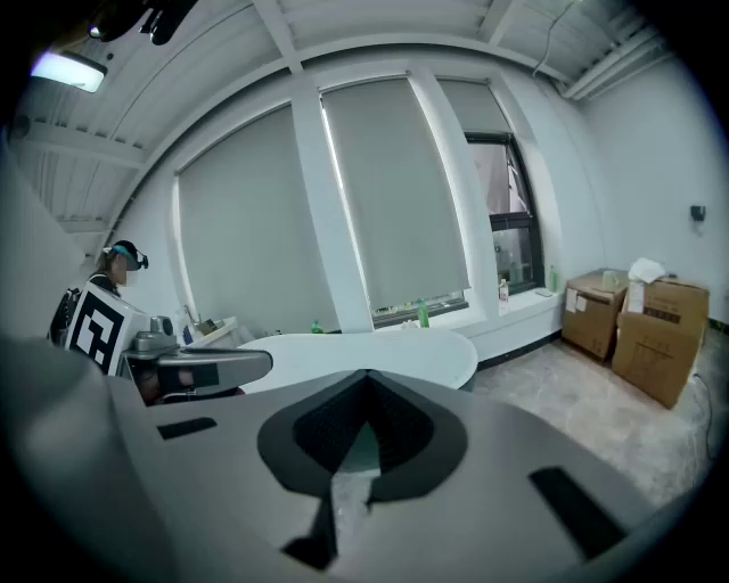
Question: Estimate the camera's range to pixel [270, 147].
Answer: 1.1 meters.

Question: Measure pixel [270, 147] to pixel [277, 289], straight line.
Answer: 1.2 meters.

Question: Tell me the distance between the camera and pixel [277, 289].
Answer: 1.2 meters.

Question: Find the distance between pixel [509, 277] and the camera.
Answer: 1.4 meters.

